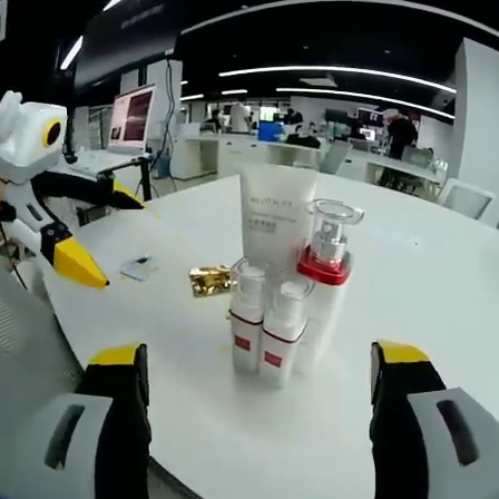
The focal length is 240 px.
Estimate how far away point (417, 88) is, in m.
3.385
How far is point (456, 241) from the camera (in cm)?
50.4
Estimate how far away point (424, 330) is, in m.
0.249
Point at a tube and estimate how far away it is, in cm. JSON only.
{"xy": [276, 192], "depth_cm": 16.7}
